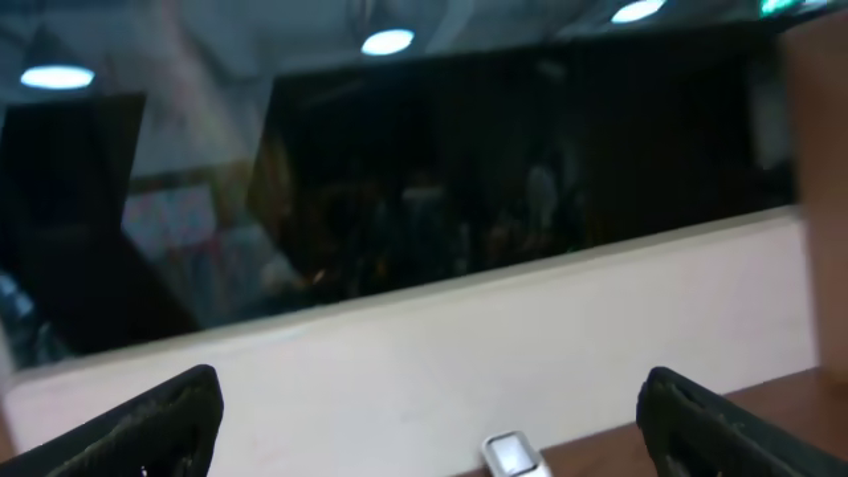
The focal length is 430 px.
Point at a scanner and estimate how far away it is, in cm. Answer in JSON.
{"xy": [510, 455], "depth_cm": 76.6}
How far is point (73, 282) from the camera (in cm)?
72.8
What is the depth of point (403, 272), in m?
0.827
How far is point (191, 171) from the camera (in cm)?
74.2
